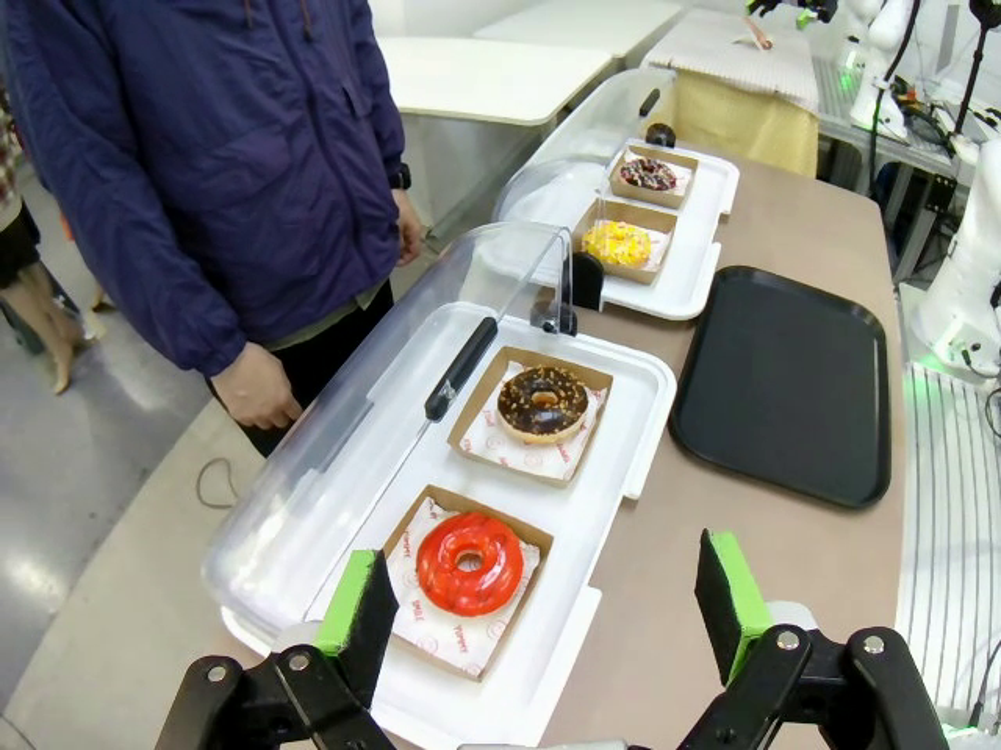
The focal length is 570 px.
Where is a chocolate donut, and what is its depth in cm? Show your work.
Pixel: (543, 402)
Edge pixels: (498, 404), (587, 404)
Size in pixels = 587 - 498 = 89 px
Actual size ≈ 9.1 cm
Depth = focal length · actual size / size in pixels = 570 · 9.1 / 89 = 58.3 cm
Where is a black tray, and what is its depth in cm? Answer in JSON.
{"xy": [784, 391], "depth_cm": 61.2}
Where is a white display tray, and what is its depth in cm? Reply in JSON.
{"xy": [426, 703], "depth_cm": 40.8}
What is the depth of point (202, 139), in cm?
48.1
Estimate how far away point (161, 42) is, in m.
0.400
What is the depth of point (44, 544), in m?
1.415
